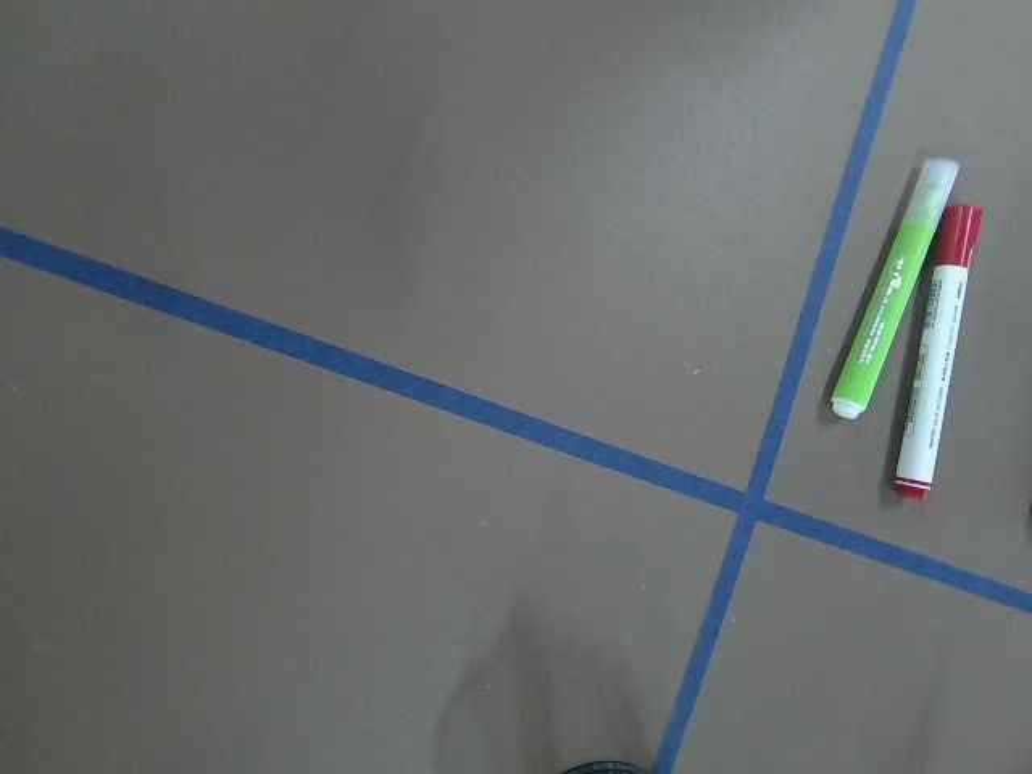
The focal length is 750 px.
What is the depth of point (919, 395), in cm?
35.8
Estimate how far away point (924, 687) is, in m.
0.371
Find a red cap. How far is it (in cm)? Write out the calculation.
Pixel: (961, 218)
Edge pixels: (955, 265), (962, 204)
Apparent size = sqrt((962 - 955)^2 + (265 - 204)^2) = 61 px
Physical size ≈ 3.0 cm
Distance = focal length * physical size / apparent size = 750 * 3.0 / 61 = 36.9 cm
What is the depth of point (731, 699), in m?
0.345
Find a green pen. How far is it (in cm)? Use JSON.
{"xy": [855, 387], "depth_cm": 34.5}
